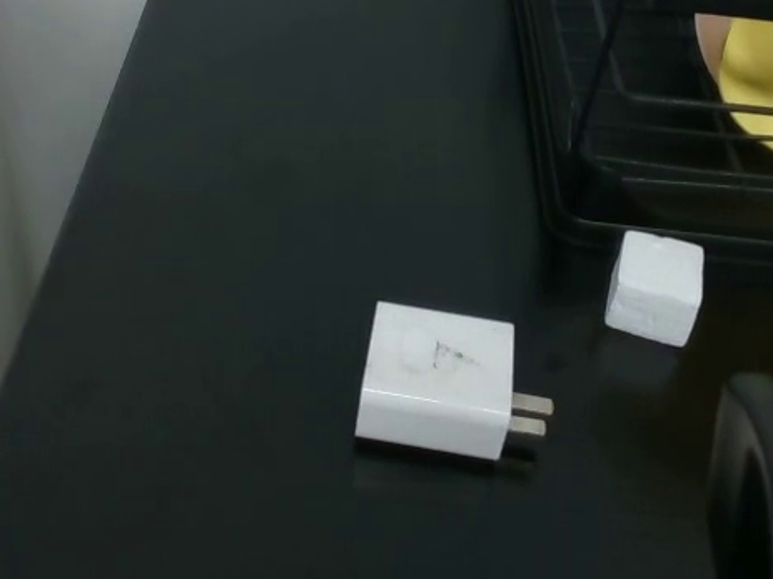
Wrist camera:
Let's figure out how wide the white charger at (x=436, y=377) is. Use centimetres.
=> About 4.9 cm.
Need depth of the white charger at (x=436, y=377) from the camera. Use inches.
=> About 14.1 in.
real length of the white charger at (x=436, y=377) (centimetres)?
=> About 7.0 cm.
